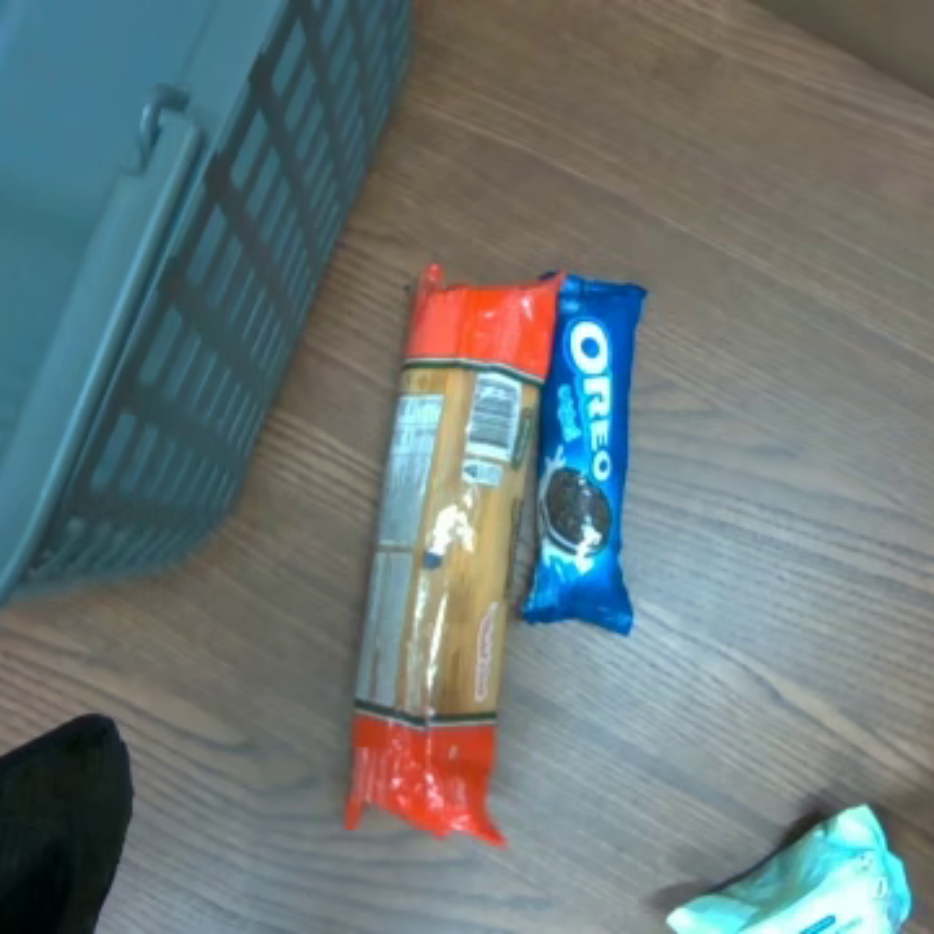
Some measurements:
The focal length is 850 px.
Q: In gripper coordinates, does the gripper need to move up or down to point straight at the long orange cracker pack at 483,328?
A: down
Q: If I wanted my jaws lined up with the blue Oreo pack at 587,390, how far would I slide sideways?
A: 15 millimetres to the right
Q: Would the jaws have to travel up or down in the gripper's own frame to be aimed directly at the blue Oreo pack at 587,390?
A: down
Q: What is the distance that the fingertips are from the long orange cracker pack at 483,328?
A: 366 millimetres
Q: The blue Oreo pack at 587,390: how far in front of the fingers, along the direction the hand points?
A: 353 millimetres
